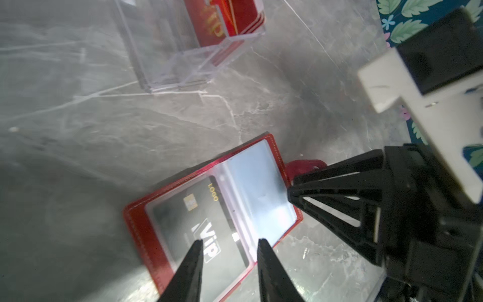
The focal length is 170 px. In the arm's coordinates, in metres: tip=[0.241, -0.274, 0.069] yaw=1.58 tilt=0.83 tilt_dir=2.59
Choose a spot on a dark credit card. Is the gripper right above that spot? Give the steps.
Dark credit card: pixel (183, 216)
Spot straight below the gripper: (195, 228)
Offset right in the image ~ -0.011 m
Offset up in the image ~ 0.010 m
Image right, in the arm's axes = (cos(yaw), sin(yaw)) = (cos(1.58), sin(1.58)) = (-0.009, 1.000)
Image up, in the arm's axes = (-sin(yaw), cos(yaw)) = (-1.000, -0.009)
Move = offset right * image right + offset up * image up = -0.011 * (-0.009, 1.000) + 0.010 * (-1.000, -0.009) = (-0.010, -0.011) m
Target = tip + move = (0.241, -0.274) + (-0.010, -0.011) = (0.231, -0.285) m
Distance to move = sqrt((-0.010)**2 + (-0.011)**2) = 0.015 m
Lined up (within 0.02 m)? 0.015 < 0.02, so yes
